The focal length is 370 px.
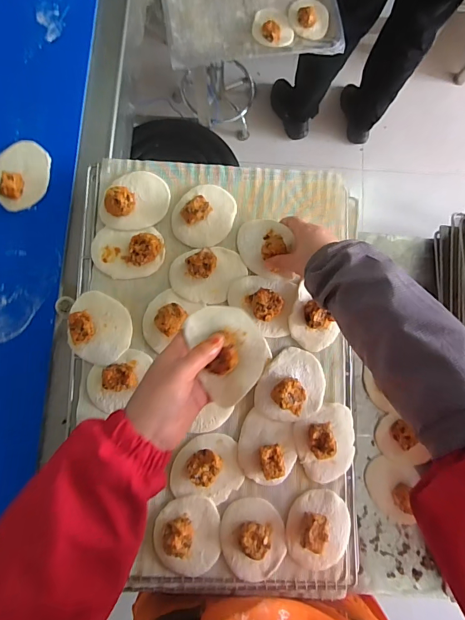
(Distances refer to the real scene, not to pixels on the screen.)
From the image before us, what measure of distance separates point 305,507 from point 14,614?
0.36 metres

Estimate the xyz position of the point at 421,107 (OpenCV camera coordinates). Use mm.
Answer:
(743, -796, 1470)

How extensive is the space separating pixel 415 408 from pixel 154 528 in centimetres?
37.8

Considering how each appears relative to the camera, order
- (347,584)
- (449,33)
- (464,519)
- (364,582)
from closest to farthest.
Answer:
(464,519) < (347,584) < (364,582) < (449,33)

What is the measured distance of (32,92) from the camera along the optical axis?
629mm

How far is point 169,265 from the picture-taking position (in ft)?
1.83

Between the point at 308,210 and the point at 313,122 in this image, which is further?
the point at 313,122

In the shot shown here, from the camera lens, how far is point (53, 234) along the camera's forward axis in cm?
60.2

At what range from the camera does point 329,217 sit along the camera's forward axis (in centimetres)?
58.8

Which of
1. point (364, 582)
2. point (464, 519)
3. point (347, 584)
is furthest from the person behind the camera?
point (364, 582)

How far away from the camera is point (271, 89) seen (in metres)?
1.55

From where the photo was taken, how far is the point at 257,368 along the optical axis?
0.40 m

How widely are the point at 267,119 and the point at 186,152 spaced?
0.96 m

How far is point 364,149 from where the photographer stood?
60.48 inches

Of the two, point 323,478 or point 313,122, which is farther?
point 313,122

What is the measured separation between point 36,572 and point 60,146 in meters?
0.59

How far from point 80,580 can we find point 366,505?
1.578 feet

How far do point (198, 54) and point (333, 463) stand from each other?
884mm

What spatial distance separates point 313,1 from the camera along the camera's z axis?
87.4cm

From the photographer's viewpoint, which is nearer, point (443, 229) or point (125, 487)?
point (125, 487)

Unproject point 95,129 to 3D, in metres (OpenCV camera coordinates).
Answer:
(-0.231, -0.304, 0.630)

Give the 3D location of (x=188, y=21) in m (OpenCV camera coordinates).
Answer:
(-0.101, -0.658, 0.854)

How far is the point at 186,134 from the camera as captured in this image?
32.42 inches
